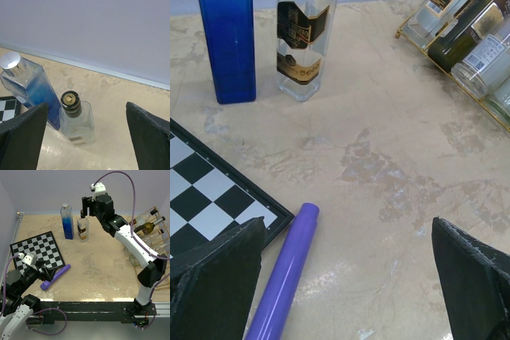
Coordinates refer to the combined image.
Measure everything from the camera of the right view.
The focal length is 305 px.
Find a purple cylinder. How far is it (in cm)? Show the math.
Location: (285, 276)
Edge pixels: (273, 269), (299, 279)
Size in the image = √((299 - 273)² + (279 - 269)²) = 28 px
Physical size ≈ 3.1 cm
Distance from the camera = focal length × physical size / size in the image = 305 × 3.1 / 28 = 33.8 cm
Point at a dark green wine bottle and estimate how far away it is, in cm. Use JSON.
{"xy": [460, 32], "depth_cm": 60.6}
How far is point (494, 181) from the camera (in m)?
0.536
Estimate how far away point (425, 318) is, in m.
0.379
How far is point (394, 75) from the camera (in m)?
0.626
